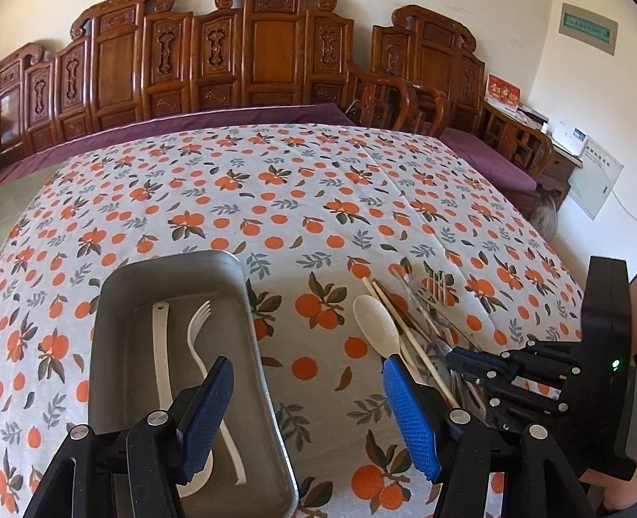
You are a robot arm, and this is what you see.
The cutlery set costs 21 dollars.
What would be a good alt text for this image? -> Robot grippers above cutlery and a grey tray on a patterned tablecloth.
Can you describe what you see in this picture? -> Two black grippers with blue pads are over a table with an orange-patterned cloth, where a grey tray and a pile of utensils lie in front of carved wooden seating.
depth from camera for the grey metal tray at (236, 343)
In cm, please. Roughly is fine. Number only. -> 22
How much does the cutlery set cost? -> The cutlery set costs 21 dollars.
distance from camera to the purple cushion at (488, 161) (cm)? Roughly is fine. Number only. -> 98
Estimate depth: the spot at pixel (523, 231). In cm, please. Roughly is fine. Number only. -> 45
Could you check if the spot at pixel (283, 57) is closer to the camera than 40 centimetres? -> Nope.
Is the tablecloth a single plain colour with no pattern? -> No, it has a printed pattern of orange fruit and leaves.
